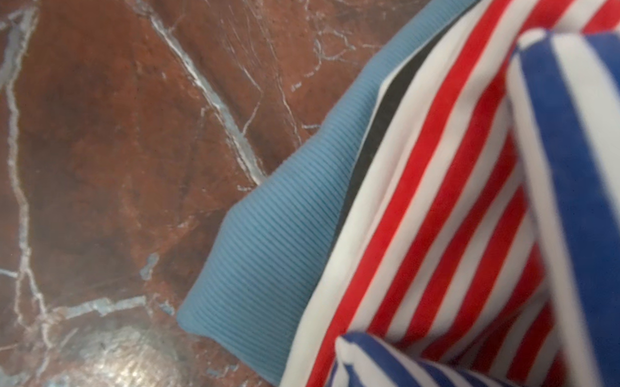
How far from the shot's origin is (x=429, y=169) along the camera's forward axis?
7.6cm

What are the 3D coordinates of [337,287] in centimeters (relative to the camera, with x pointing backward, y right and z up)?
(-8.9, 0.8, -2.4)

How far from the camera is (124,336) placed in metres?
0.111

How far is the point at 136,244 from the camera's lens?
4.43 inches

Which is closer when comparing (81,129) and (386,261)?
(386,261)

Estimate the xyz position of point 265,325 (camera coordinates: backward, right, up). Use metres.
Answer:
(-0.102, -0.013, -0.038)

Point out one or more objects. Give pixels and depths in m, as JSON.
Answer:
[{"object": "plain blue cloth", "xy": [279, 232], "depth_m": 0.099}]

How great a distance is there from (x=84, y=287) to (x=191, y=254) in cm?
3.2

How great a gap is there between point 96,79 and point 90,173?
0.027m

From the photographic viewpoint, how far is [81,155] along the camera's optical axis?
11.2cm

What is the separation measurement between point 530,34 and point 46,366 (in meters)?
0.152

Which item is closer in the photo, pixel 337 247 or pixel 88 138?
pixel 337 247

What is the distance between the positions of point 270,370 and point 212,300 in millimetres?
28

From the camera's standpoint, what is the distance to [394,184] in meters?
0.081

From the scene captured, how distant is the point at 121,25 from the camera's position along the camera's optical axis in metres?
0.115

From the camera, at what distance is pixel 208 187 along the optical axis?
0.377 ft

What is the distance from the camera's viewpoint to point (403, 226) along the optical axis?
0.256 ft
